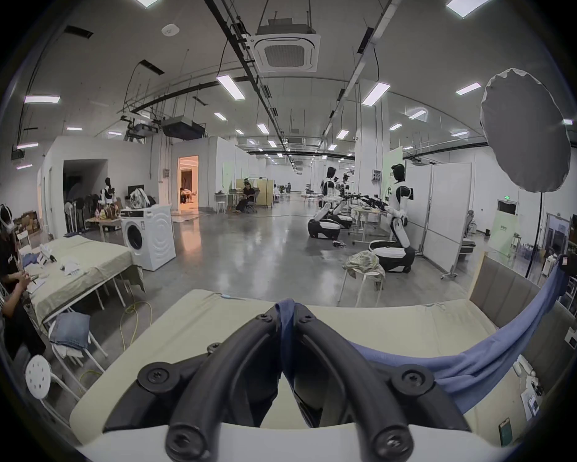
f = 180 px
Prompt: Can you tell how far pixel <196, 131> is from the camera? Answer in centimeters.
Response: The depth is 538.2 cm.

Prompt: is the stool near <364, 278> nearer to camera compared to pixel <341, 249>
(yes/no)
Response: yes

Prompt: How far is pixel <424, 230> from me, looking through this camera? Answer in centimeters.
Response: 273.8 cm, roughly.

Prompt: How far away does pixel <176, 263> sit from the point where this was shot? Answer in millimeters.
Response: 2240 mm or so.

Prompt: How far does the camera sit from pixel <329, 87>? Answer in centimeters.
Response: Its depth is about 508.7 cm.

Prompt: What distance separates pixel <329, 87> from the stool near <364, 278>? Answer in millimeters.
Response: Looks like 6985 mm.

